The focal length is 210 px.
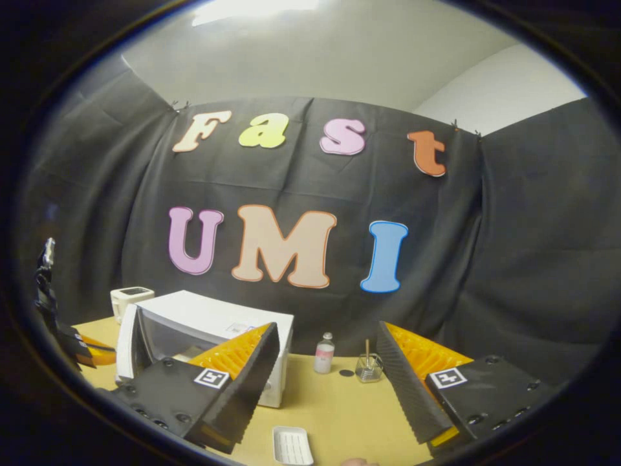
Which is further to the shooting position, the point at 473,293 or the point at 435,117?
the point at 435,117

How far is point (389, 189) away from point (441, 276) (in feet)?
1.58

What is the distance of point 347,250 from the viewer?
773 millimetres

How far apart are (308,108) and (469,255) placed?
1127mm

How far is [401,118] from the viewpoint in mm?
852

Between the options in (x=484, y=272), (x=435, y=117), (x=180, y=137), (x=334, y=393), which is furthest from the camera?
(x=435, y=117)

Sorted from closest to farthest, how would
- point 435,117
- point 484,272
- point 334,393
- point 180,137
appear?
point 334,393
point 484,272
point 180,137
point 435,117

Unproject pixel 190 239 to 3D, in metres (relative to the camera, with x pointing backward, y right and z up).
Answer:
(-0.770, -0.509, -0.026)

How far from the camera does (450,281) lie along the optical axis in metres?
0.73

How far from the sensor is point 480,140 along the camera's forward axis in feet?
2.45

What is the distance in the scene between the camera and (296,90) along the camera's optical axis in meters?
1.72

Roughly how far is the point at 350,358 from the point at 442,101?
7.604ft

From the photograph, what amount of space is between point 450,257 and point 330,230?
0.55m

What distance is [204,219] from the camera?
0.78 m

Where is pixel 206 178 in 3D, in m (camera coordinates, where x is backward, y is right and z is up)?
(-0.816, -0.470, 0.276)

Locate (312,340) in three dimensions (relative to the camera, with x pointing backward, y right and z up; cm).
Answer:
(-72.9, -0.4, -48.9)

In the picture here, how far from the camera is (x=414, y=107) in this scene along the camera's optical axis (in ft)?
5.68

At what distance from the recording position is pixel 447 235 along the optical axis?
2.424ft

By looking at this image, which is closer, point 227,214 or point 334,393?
point 334,393

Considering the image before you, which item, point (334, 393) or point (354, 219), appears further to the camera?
point (354, 219)

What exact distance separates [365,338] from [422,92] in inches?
98.25

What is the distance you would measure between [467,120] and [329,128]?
1047mm

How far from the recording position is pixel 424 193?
2.599 ft
